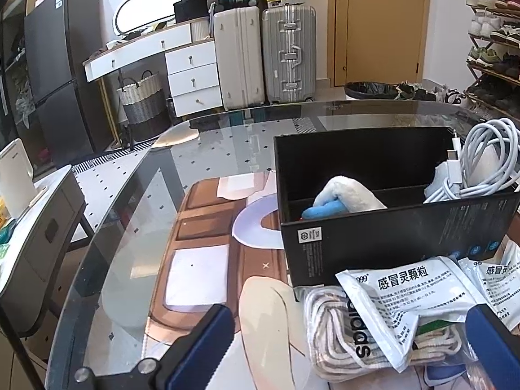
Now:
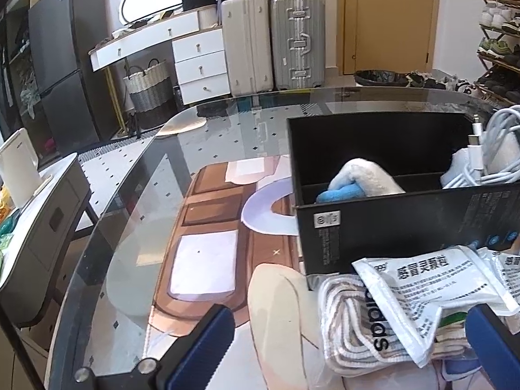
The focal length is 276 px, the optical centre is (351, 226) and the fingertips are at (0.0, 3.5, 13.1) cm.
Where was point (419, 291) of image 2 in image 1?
[399, 300]
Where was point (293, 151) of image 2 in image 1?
[279, 170]
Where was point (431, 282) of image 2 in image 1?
[411, 291]
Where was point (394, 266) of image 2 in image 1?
[375, 277]
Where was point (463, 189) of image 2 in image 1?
[441, 203]
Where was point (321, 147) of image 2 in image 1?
[306, 165]
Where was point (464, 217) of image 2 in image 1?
[443, 229]
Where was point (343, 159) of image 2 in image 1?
[328, 176]
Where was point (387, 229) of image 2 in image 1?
[368, 242]
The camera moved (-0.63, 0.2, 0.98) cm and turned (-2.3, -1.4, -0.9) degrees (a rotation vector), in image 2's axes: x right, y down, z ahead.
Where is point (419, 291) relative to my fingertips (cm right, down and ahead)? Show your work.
Same point in image 1: (399, 300)
Lens distortion: small
Without the rotation = (399, 300) rotated by (2.3, 1.4, 0.9) degrees = (404, 289)
Disparity in x = 404 - 419 = -15 px
Pixels from centre = 404 - 351 = 53 px
Depth = (focal length × move right - pixels from centre × move ahead) / disparity = (276 × (-0.63) - 53 × 0.98) / (-15) = (-173.88 - 51.94) / (-15) = -225.82 / (-15) = 15.1 cm
Right of the camera ≈ 3.9 cm
Down from the camera ≈ 3.7 cm
From the fingertips = (right, down, depth) - fingertips = (3.9, 3.7, 15.1) - (0.0, 3.5, 13.1) = (3.9, 0.2, 2.0) cm
Would the fingertips close on that exact spot? no
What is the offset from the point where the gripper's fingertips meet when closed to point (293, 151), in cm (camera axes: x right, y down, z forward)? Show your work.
Same point in image 1: (279, 170)
Lens distortion: small
Without the rotation = (279, 170) rotated by (2.3, 1.4, 0.9) degrees = (287, 158)
Disparity in y = 158 - 151 = 7 px, too small to triangulate
Estimated depth ≈ 17.1 cm
Right of the camera ≈ -3.7 cm
Down from the camera ≈ -4.8 cm
From the fingertips = (right, down, depth) - fingertips = (-3.7, -4.8, 17.1) - (0.0, 3.5, 13.1) = (-3.7, -8.3, 4.0) cm
Would the fingertips close on that exact spot? no
